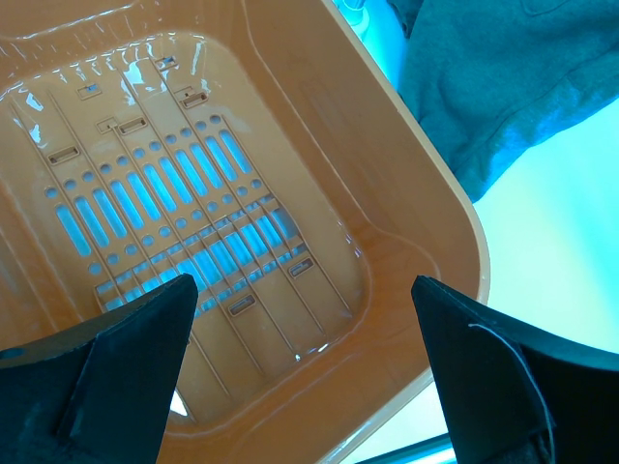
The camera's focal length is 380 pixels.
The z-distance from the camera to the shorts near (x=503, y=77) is 35.9 centimetres.
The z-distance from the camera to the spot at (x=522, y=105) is 34.7 centimetres.
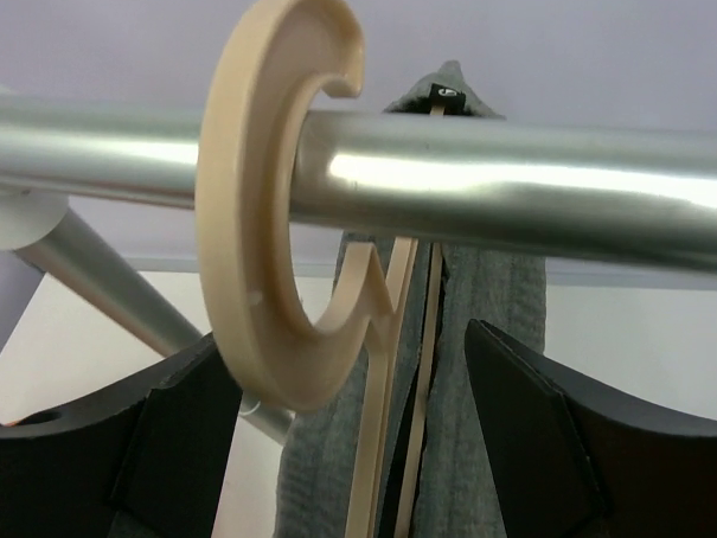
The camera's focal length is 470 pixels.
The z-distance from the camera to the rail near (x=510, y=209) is 6.7 centimetres.
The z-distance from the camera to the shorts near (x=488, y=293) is 24.7 centimetres.
